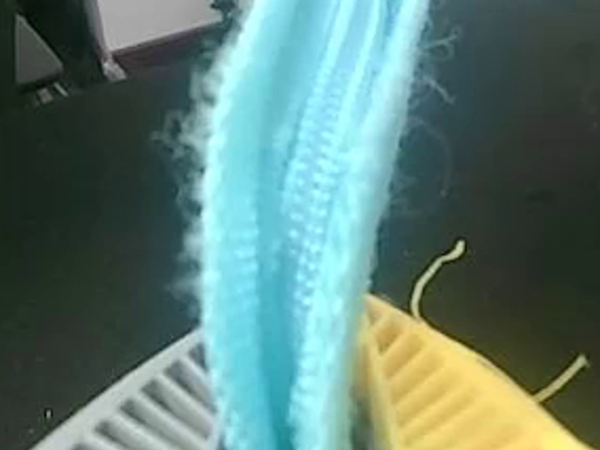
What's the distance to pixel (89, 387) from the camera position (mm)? 385 millimeters.
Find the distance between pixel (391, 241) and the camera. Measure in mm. 396 millimeters.
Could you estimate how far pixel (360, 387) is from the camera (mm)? 109 millimeters.
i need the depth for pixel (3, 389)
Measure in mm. 389 millimeters.
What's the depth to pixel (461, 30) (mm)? 517 millimeters.
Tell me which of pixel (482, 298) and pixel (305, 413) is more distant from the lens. Pixel (482, 298).
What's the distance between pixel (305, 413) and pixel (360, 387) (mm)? 7 millimeters.
